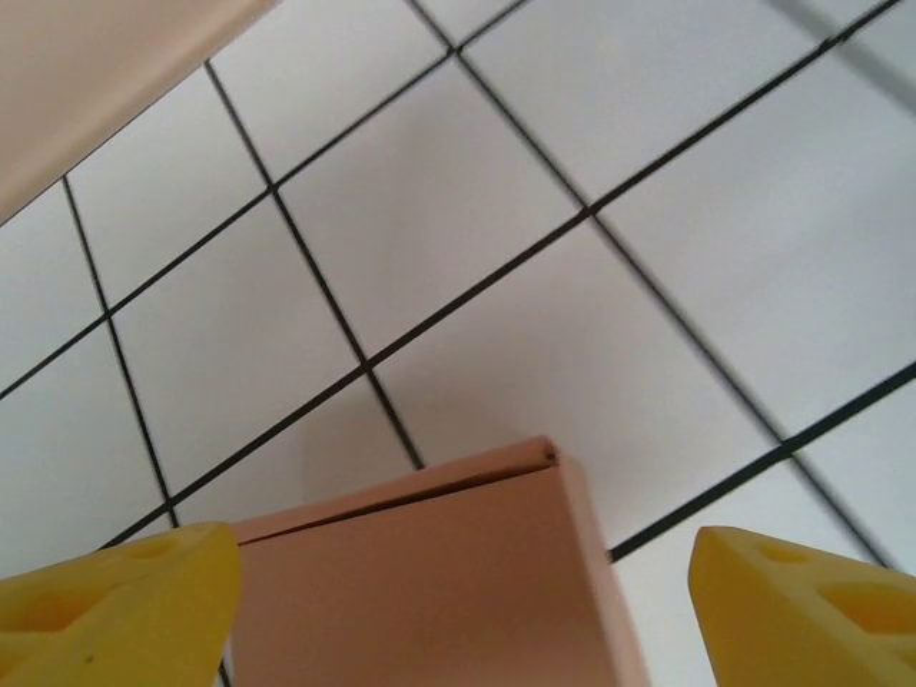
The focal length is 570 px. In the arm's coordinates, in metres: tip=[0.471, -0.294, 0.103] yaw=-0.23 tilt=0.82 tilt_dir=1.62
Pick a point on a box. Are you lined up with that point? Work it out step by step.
Box: at (463, 573)
Going straight down, the gripper lands at: (520, 546)
Error right in the image ≈ -0.015 m
Error up in the image ≈ -0.007 m
Image right, in the arm's axes = (cos(yaw), sin(yaw)) = (cos(-0.23), sin(-0.23)) = (0.974, -0.228)
Image up, in the arm's axes = (-sin(yaw), cos(yaw)) = (0.228, 0.974)
Move = error right × image right + error up × image up = -0.015 × (0.974, -0.228) + (-0.007) × (0.228, 0.974) = (-0.016, -0.003) m
Target = tip + move = (0.471, -0.294) + (-0.016, -0.003) = (0.455, -0.297) m
Distance to move = √((-0.016)² + (-0.003)²) = 0.016 m
Lined up (within 0.02 m)? 0.016 < 0.02, so yes
